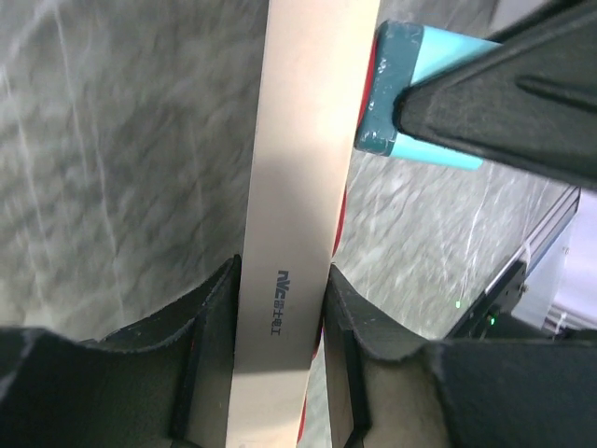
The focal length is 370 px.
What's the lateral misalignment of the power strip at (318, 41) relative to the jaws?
Right 0.011 m
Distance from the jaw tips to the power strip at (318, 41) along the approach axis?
0.015 m
